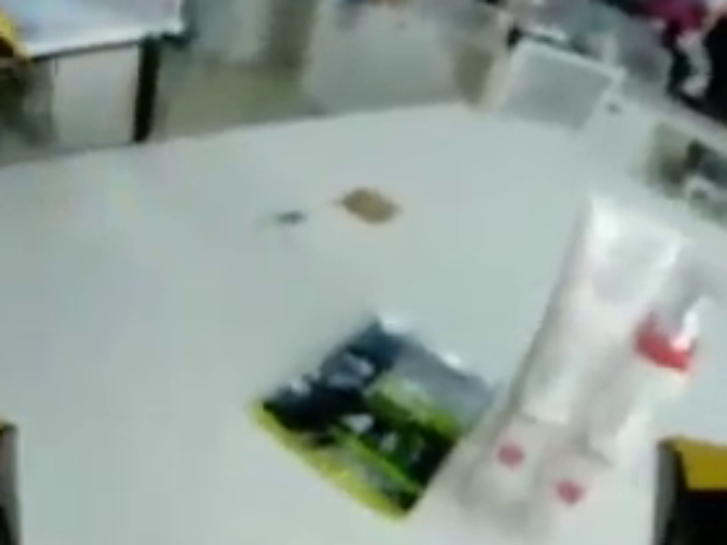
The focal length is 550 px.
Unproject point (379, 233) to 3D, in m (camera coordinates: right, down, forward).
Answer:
(0.017, -0.041, 0.581)

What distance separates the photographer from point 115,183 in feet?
1.745

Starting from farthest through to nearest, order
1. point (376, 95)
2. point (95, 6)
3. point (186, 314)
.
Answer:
point (376, 95)
point (95, 6)
point (186, 314)

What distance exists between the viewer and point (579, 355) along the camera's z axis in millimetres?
266

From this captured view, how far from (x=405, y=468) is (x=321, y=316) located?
0.154 m

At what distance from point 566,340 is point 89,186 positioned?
18.31 inches

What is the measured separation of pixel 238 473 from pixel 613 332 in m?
0.224

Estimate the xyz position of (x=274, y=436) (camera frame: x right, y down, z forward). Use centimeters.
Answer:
(-5.3, 10.3, 33.0)

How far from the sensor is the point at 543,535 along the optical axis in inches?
11.99

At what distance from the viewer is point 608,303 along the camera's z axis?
0.930 feet

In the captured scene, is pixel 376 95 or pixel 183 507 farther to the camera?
pixel 376 95

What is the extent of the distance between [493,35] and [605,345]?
8.339ft

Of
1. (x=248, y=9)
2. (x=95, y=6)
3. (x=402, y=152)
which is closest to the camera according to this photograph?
(x=95, y=6)

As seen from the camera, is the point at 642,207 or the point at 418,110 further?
the point at 418,110

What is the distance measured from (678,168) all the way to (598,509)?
2549 mm

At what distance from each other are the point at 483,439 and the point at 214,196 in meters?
0.366

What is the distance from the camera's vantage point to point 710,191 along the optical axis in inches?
79.57

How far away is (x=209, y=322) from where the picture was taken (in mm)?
404

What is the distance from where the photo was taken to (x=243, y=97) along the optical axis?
3.020 metres

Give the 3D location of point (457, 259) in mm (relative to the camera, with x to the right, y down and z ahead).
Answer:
(98, -12, 576)

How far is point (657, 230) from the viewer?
0.265 metres

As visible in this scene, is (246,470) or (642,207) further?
(642,207)

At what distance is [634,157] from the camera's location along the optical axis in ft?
7.111
